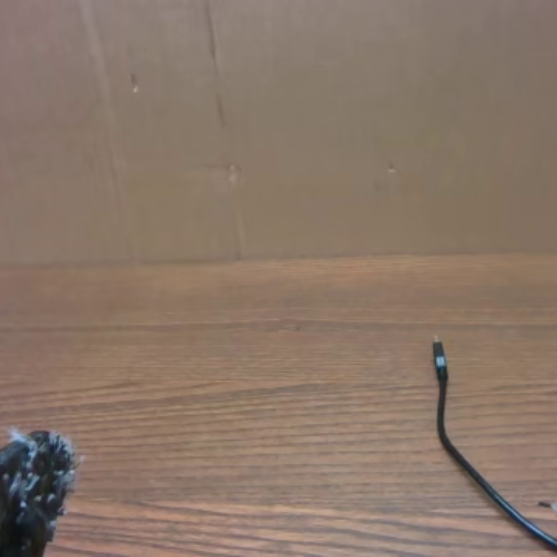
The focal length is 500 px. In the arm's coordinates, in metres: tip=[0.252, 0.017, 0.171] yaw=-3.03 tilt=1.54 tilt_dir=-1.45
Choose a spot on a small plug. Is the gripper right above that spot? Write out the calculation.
Small plug: pixel (437, 345)
Where the gripper would land: below the picture
Gap right in the picture ≈ 0.082 m
Gap up in the picture ≈ 0.294 m
Picture right, in the arm's axes = (cos(yaw), sin(yaw)) = (cos(-3.03), sin(-3.03)) = (-0.994, -0.111)
Picture up, in the arm's axes = (-sin(yaw), cos(yaw)) = (0.111, -0.994)
Move = gap right · picture right + gap up · picture up = 0.082 · (-0.994, -0.111) + 0.294 · (0.111, -0.994) = (-0.049, -0.301) m
Target = tip + move = (0.252, 0.017) + (-0.049, -0.301) = (0.203, -0.284) m
Distance to move = √((-0.049)² + (-0.301)²) = 0.305 m
Lined up (within 0.02 m)? 0.305 ≥ 0.02, so no
